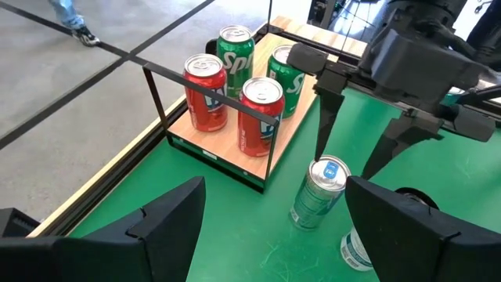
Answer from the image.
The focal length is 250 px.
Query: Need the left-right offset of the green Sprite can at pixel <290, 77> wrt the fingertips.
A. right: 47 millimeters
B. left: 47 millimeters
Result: A. right: 47 millimeters
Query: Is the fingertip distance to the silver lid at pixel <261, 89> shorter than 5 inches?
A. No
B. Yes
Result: A. No
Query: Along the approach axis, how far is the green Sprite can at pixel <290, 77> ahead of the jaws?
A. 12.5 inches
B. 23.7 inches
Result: A. 12.5 inches
